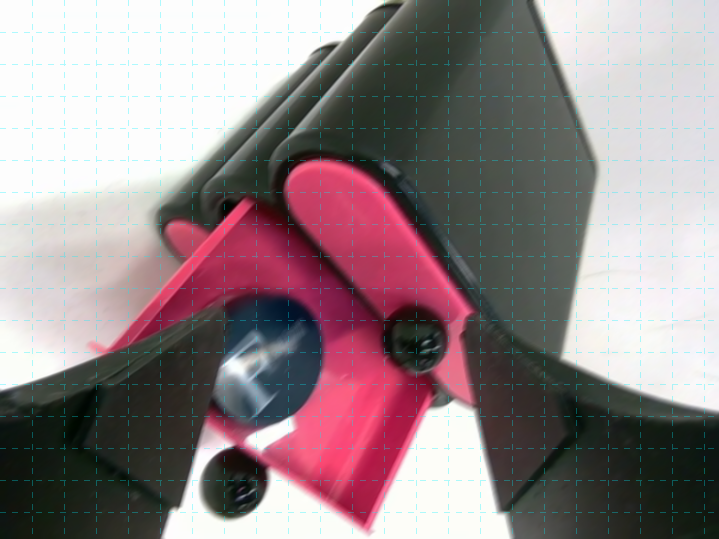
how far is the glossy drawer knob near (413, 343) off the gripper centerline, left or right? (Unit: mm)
29 millimeters right
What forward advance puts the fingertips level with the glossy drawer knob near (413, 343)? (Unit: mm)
15 millimeters
